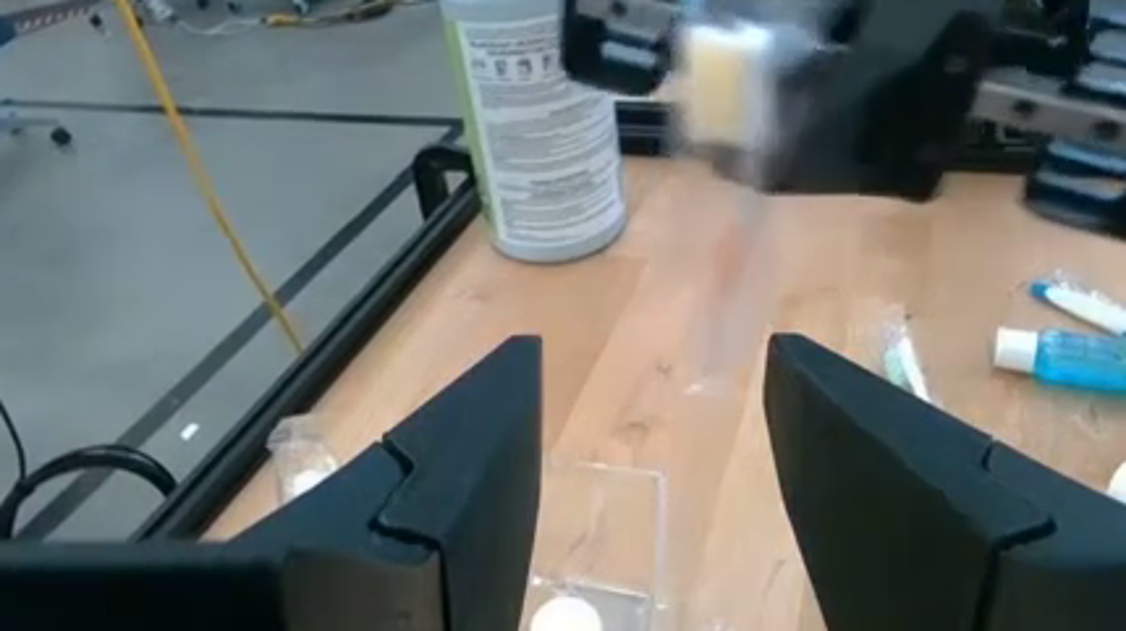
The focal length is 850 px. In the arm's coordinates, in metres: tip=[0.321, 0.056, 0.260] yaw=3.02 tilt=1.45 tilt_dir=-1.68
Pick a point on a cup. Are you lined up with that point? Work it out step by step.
Cup: pixel (580, 613)
Spot straight below the gripper: below the image
Gap right in the image ≈ -0.029 m
Gap up in the image ≈ 0.093 m
Image right, in the arm's axes = (cos(yaw), sin(yaw)) = (cos(3.02), sin(3.02)) = (-0.993, 0.121)
Image up, in the arm's axes = (-sin(yaw), cos(yaw)) = (-0.121, -0.993)
Move = gap right · image right + gap up · image up = -0.029 · (-0.993, 0.121) + 0.093 · (-0.121, -0.993) = (0.018, -0.096) m
Target = tip + move = (0.321, 0.056) + (0.018, -0.096) = (0.339, -0.040) m
Length of the move = √(0.018² + (-0.096)²) = 0.098 m
Lined up (within 0.02 m)? 0.098 ≥ 0.02, so no
